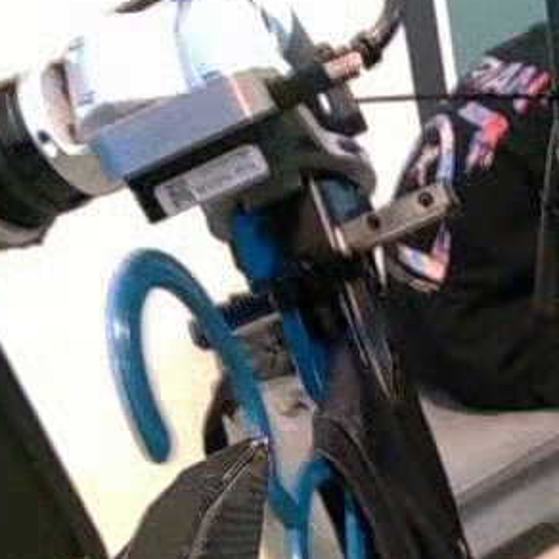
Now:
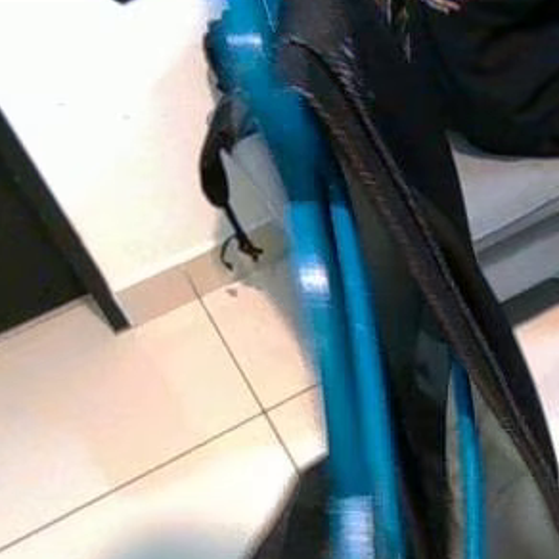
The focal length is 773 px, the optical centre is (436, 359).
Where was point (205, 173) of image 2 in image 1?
[208, 436]
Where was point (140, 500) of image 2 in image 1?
out of view
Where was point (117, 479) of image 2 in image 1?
out of view
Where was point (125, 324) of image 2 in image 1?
out of view
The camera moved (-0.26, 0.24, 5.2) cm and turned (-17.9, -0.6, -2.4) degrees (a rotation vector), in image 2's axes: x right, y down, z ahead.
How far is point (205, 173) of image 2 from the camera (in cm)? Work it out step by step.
Match in image 1: (208, 436)
Lens distortion: small
Without the rotation = (208, 436) rotated by (17.9, 0.6, 2.4) degrees = (214, 182)
Parallax in x = 214 - 205 = 9 px, too small to triangulate
Depth ≈ 118.2 cm
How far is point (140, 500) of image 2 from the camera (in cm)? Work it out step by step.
Match in image 1: out of view, so can't triangulate
Depth ≈ 110.6 cm
